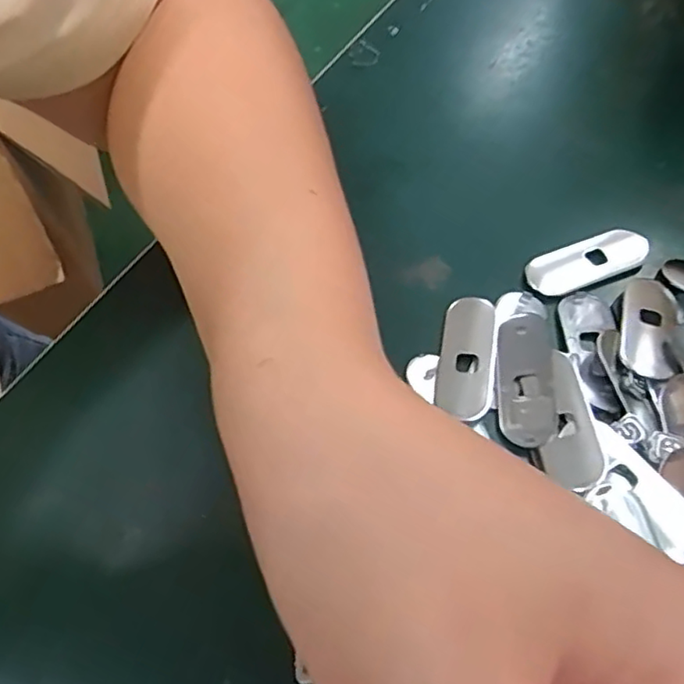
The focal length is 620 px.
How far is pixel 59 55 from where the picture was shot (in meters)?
0.213

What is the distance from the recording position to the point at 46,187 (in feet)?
2.759

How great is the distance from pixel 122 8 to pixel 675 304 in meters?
0.225

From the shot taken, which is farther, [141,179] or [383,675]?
[141,179]

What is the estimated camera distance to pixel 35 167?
0.796m

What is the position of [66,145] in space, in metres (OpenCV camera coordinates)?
(-0.339, -0.242, 0.768)

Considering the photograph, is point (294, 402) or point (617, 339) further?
point (617, 339)

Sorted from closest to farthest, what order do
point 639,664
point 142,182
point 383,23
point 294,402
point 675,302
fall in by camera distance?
point 639,664, point 294,402, point 142,182, point 675,302, point 383,23

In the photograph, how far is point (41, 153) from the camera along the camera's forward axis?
77.0cm

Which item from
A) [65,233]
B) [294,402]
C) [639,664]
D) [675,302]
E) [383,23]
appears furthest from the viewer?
[65,233]

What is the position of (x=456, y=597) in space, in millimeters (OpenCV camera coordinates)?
(16, 37, 90)

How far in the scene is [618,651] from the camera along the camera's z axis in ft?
0.286

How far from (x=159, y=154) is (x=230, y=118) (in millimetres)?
30

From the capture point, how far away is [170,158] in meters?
0.201

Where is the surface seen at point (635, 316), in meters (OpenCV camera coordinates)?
(0.106, -0.009, 0.225)

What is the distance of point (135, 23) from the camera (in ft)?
0.734

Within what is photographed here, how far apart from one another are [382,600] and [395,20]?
312mm

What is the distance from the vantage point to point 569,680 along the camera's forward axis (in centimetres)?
9.2

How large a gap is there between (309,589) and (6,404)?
190 millimetres

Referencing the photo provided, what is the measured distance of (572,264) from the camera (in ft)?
0.799

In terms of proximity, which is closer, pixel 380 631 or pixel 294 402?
pixel 380 631

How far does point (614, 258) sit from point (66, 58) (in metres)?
0.212
